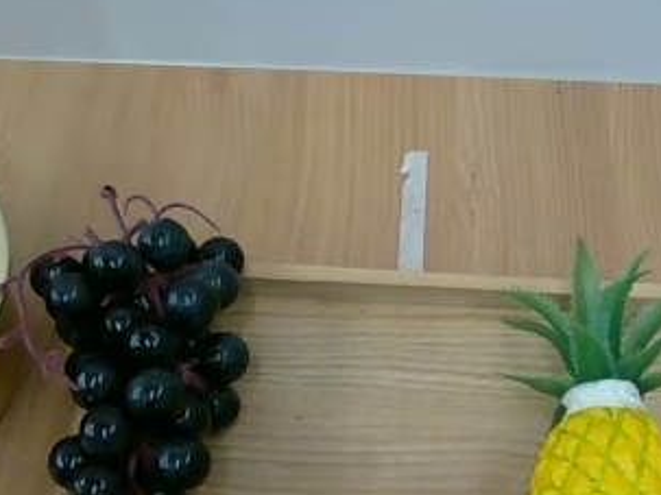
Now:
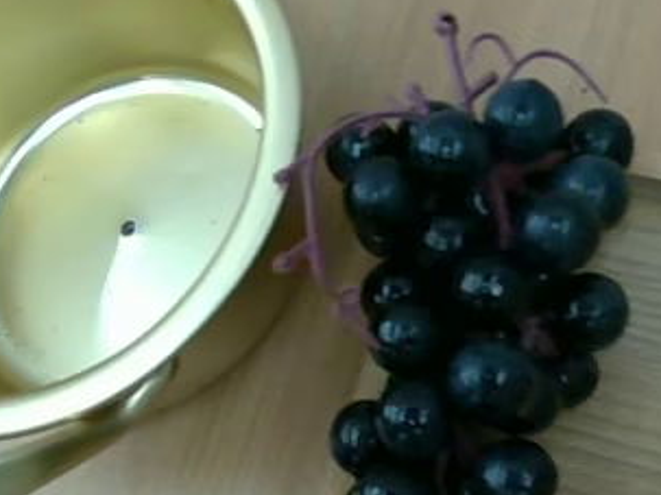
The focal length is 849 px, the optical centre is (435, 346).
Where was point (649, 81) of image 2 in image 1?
[261, 227]
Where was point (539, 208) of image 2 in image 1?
[175, 289]
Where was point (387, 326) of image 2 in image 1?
[82, 376]
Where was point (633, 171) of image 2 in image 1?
[250, 274]
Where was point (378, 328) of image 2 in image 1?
[76, 379]
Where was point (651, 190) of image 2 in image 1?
[266, 288]
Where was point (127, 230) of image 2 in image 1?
out of view
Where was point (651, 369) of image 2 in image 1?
[278, 399]
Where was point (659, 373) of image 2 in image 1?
[284, 401]
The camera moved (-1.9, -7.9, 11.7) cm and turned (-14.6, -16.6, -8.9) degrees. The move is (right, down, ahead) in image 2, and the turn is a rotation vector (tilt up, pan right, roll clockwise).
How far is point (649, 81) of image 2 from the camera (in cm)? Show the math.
Match in image 1: (261, 227)
Lens distortion: small
With the camera's turn undone = (261, 227) rotated by (14.6, 16.6, 8.9) degrees = (546, -12)
Disparity in x = 546 − 649 = -103 px
Pixels from centre = 546 − 435 = 111 px
Depth = (focal length × move right − pixels from centre × move ahead) / disparity = (849 × (-1.9) − 111 × 11.7) / (-103) = (-1613.1 − 1298.7) / (-103) = -2911.8 / (-103) = 28.3 cm
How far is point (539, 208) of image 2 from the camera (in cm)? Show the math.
Match in image 1: (175, 289)
Lens distortion: small
With the camera's turn undone = (175, 289) rotated by (14.6, 16.6, 8.9) degrees = (451, 48)
Disparity in y = 48 − 208 = -160 px
Pixels from centre = 48 − 346 = -298 px
Depth = (focal length × move down − pixels from centre × move ahead) / disparity = (849 × (-7.9) − (-298) × 11.7) / (-160) = (-6707.1 − (-3486.6)) / (-160) = -3220.5 / (-160) = 20.1 cm
